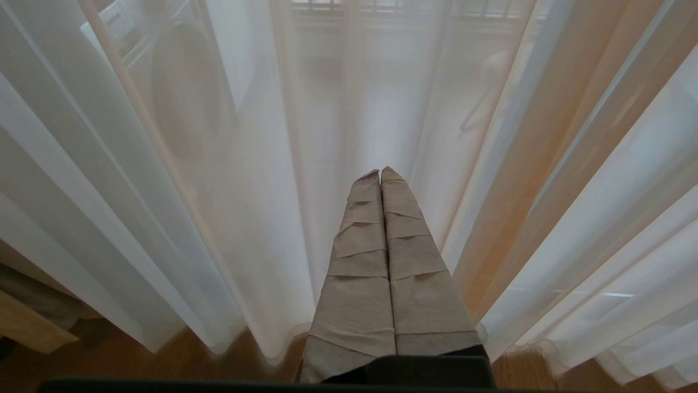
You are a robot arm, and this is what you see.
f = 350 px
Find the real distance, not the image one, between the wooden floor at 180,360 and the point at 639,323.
1.257 m
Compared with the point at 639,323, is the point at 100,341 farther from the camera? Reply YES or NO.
YES
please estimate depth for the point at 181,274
0.903 m
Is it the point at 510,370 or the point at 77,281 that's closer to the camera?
The point at 77,281
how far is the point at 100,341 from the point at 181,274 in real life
0.503 m
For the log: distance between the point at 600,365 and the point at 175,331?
1.346 m
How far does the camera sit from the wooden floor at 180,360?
1.086 m
